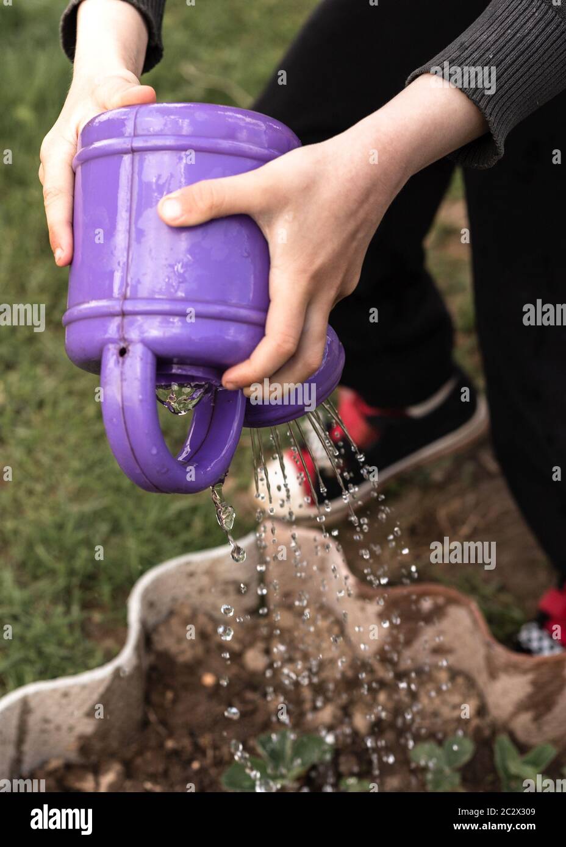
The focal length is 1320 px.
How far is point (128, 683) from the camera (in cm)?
98.4
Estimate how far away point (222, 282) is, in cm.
66.6
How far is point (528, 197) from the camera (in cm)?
93.8
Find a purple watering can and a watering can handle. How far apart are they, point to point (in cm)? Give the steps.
Purple watering can: at (171, 286), depth ≈ 66.0 cm
Watering can handle: at (148, 434), depth ≈ 65.9 cm
Difference in the image plane ≈ 7.5 cm
Depth difference = 66.0 - 65.9 = 0.1 cm
Distance = √(difference in the image plane² + depth difference²) = √(7.5² + 0.1²) = 7.5 cm
